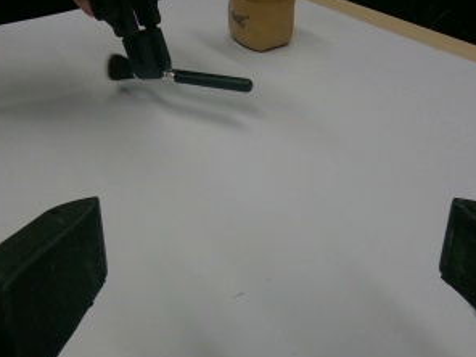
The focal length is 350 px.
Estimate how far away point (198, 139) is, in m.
0.297
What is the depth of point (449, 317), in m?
0.184
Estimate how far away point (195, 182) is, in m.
0.260
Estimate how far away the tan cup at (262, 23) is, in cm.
41.0
